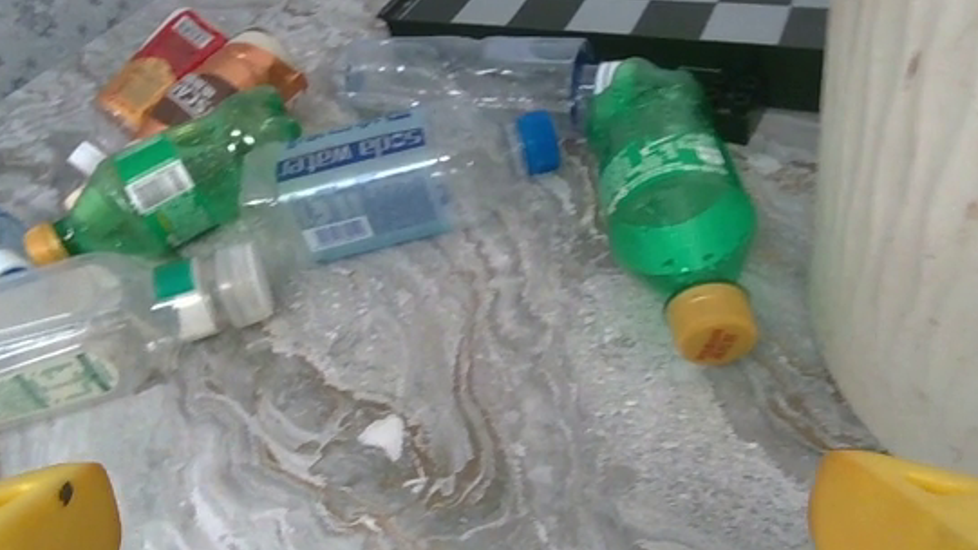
Query: How far left or right should I steer the arm to line up with the yellow cap near column 709, row 315? Roughly is fine. Answer in a sentence.
Result: The TCP must translate sideways to align with the yellow cap near column 709, row 315, by 9 centimetres right.
Query: The yellow cap near column 709, row 315: still ahead of the fingertips after they advance 8 centimetres in the direction they face? (Y/N)
Result: Y
Query: Would you say the green bottle near column 677, row 205 is less than 39 centimetres from the gripper's fingertips? (Y/N)
Result: Y
